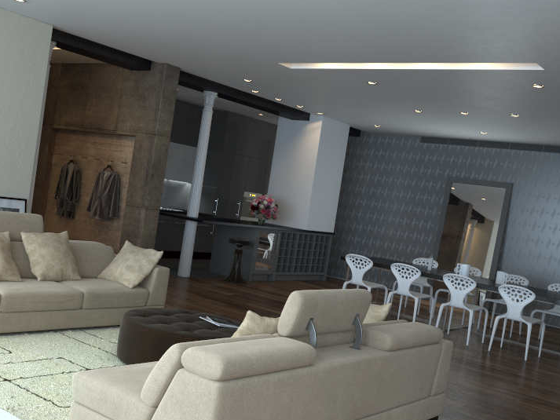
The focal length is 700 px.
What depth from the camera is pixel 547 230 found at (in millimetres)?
11780

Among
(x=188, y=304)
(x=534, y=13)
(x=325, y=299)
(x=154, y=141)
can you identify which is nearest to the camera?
(x=325, y=299)

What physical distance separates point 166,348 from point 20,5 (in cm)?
421

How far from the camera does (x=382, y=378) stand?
13.9 feet

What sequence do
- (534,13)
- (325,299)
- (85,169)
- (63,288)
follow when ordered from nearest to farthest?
(325,299) → (534,13) → (63,288) → (85,169)

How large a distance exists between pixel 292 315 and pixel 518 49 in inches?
142

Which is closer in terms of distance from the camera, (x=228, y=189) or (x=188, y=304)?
(x=188, y=304)

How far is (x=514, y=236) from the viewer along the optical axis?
39.7 ft

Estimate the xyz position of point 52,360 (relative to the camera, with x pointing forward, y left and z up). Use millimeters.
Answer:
(5002, 1649, -1092)

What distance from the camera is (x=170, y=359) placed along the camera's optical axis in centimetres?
320

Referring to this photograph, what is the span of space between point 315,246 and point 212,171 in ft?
8.65

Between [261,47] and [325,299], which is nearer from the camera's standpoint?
[325,299]

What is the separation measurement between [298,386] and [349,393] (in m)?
0.53

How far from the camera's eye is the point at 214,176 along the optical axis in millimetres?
13892

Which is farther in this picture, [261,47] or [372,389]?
[261,47]

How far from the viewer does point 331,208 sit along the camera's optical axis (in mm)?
13081

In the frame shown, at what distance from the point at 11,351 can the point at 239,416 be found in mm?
2632

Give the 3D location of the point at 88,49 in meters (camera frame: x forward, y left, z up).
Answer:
(8.69, 2.40, 2.01)

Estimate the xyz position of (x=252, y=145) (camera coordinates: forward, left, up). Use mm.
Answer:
(14529, 575, 1341)

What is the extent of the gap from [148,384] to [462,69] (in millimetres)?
5109

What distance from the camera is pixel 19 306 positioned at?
5.52 meters

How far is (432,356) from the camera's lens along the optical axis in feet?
15.7

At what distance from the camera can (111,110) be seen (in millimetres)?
9957
